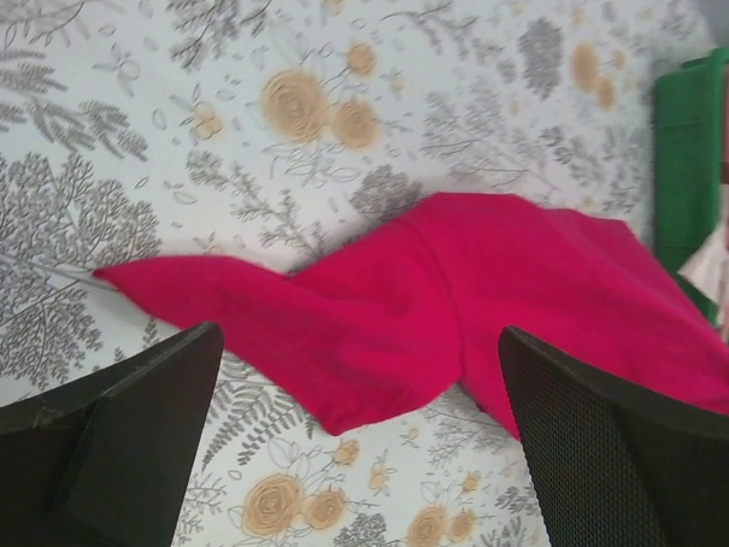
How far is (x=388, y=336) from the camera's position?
26.8 centimetres

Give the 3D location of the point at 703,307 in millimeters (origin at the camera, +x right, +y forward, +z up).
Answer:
(354, 490, -36)

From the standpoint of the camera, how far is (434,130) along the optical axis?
32.4 centimetres

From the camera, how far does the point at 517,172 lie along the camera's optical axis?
37.9 centimetres

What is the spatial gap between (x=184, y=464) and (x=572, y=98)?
16.49 inches

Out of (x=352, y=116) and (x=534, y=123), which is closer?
(x=352, y=116)

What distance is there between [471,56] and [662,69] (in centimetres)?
28.5

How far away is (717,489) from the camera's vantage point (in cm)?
5.8

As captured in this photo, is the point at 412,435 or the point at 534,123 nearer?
the point at 412,435

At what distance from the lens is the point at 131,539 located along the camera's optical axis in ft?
0.307

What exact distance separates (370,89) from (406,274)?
0.381ft

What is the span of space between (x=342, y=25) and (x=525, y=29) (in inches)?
6.70

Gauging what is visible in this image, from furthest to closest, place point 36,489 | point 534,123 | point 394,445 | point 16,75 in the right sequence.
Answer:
point 534,123, point 394,445, point 16,75, point 36,489

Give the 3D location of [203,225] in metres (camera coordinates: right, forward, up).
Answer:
(-0.084, 0.244, 0.025)

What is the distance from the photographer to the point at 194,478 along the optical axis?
0.256m

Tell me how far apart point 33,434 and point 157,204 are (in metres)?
0.182

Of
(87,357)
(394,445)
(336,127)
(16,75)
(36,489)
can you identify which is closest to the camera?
(36,489)

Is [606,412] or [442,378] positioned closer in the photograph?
[606,412]

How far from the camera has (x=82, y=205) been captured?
212mm

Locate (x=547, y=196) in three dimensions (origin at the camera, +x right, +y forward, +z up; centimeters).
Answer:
(15.7, 40.5, 6.5)

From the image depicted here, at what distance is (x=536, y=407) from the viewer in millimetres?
117

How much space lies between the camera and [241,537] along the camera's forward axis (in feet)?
0.907

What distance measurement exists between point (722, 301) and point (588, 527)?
49.9 centimetres
